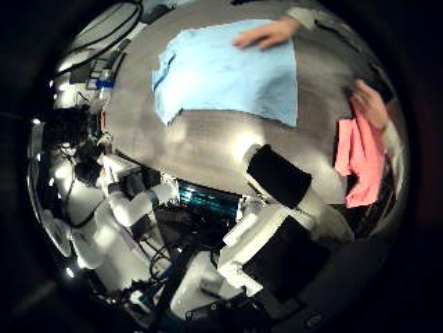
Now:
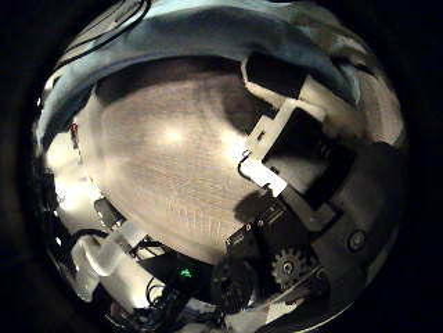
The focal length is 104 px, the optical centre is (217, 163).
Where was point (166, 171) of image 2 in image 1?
[220, 129]
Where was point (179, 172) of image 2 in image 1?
[225, 129]
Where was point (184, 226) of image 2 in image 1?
[221, 156]
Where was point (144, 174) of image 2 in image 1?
[207, 132]
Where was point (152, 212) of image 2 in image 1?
[203, 154]
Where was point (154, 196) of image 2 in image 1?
[209, 142]
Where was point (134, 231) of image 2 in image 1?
[164, 190]
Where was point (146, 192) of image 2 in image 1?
[204, 141]
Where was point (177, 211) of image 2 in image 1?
[220, 147]
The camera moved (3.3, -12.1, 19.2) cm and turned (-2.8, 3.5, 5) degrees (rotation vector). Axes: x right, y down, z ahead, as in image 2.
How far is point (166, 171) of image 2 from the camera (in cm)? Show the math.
Same point in image 1: (220, 129)
Lens distortion: small
Corrected for the turn = (220, 129) rotated by (2.8, -3.5, -5) degrees = (210, 123)
Shift in y = 123 - 171 = -48 px
Pixels from centre = 123 - 163 = -40 px
Depth = (focal length * move down - pixels from centre * move ahead) / shift = (104 * (-12.1) - (-40) * 19.2) / (-48) = (-1258.4 - (-768)) / (-48) = -490.4 / (-48) = 10.2 cm
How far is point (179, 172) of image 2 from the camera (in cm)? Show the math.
Same point in image 1: (225, 129)
Lens distortion: small
Corrected for the turn = (225, 129) rotated by (2.8, -3.5, -5) degrees = (215, 123)
Shift in y = 123 - 172 = -49 px
Pixels from centre = 123 - 163 = -40 px
Depth = (focal length * move down - pixels from centre * move ahead) / shift = (104 * (-12.1) - (-40) * 19.2) / (-49) = (-1258.4 - (-768)) / (-49) = -490.4 / (-49) = 10.0 cm
